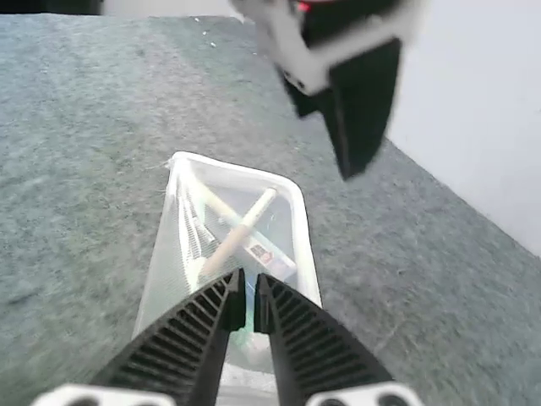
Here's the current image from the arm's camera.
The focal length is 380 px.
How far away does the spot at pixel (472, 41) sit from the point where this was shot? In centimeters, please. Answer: About 41.4 centimeters.
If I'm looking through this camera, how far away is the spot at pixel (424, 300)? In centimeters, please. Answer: About 32.7 centimeters.
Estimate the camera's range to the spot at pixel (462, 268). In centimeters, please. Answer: About 36.9 centimeters.
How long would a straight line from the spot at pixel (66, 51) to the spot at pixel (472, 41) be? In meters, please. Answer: About 0.463 meters.
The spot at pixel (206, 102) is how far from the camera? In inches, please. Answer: About 17.8 inches.
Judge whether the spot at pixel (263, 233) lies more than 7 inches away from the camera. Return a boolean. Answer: True
